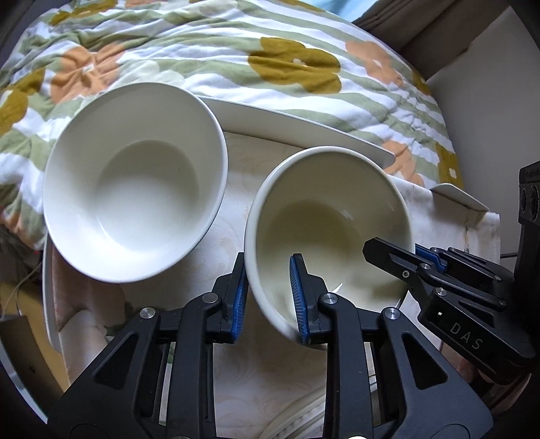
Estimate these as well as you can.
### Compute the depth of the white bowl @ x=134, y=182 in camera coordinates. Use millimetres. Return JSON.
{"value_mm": 129}

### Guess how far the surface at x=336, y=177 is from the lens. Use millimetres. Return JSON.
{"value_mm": 133}

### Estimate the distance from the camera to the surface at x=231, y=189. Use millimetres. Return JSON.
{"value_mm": 152}

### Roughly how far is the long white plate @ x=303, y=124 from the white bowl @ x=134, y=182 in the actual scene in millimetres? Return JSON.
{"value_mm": 137}

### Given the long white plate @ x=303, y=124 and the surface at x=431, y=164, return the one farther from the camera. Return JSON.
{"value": "surface at x=431, y=164"}

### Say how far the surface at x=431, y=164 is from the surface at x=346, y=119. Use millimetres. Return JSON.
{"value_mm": 418}

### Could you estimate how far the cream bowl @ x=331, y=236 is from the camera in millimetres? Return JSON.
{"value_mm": 154}

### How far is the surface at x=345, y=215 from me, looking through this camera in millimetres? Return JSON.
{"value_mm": 154}

